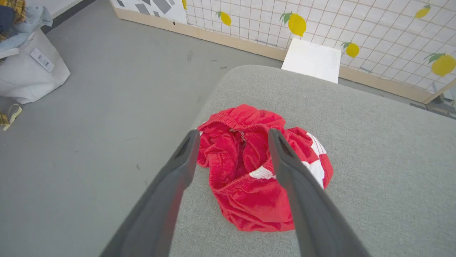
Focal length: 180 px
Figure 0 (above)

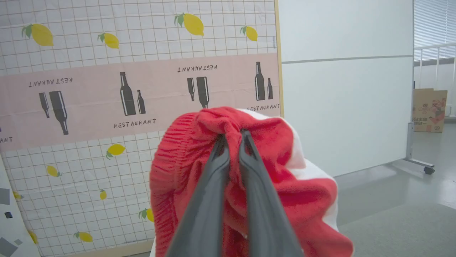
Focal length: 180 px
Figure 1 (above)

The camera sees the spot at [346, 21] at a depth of 41 in.
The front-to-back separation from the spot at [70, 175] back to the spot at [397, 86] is 17 in.
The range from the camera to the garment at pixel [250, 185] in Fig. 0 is 8 in.
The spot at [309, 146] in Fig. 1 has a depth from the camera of 44 in.
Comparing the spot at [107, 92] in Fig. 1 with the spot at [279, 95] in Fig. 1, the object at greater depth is the spot at [279, 95] in Fig. 1.
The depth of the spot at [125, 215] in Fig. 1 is 32 in.
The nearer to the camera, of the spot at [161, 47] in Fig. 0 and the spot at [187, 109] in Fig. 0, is the spot at [187, 109] in Fig. 0.
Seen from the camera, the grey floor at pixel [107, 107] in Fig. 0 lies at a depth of 31 in.
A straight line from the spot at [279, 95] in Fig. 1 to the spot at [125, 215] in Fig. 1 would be 37 in long.
